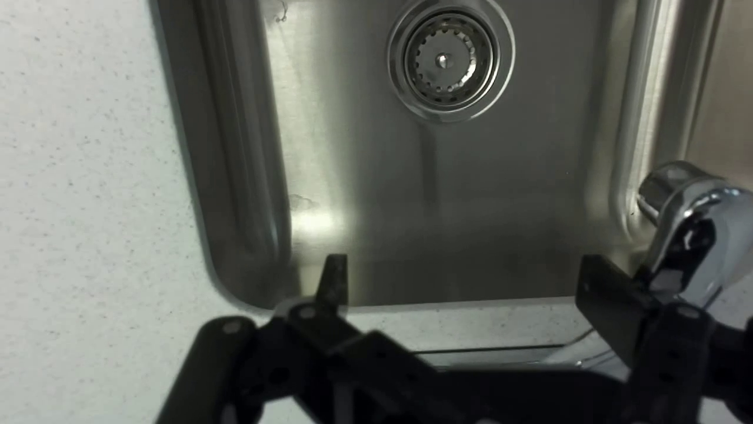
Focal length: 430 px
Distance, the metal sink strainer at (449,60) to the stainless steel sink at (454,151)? about 3.4 inches
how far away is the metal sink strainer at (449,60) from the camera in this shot about 16.1 inches
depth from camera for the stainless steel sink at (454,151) about 16.8 inches
